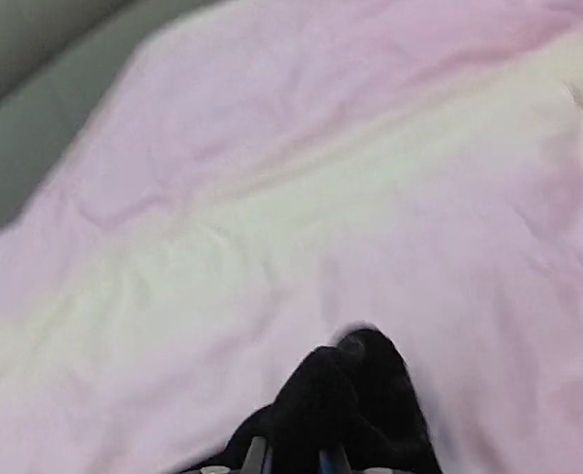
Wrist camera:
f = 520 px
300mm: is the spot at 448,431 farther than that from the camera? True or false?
False.

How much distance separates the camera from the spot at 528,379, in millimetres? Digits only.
247

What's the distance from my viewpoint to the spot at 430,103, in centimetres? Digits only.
51.2

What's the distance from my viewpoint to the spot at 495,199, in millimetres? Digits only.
344

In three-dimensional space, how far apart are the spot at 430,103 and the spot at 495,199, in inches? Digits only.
7.9

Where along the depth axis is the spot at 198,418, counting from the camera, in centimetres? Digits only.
33.8

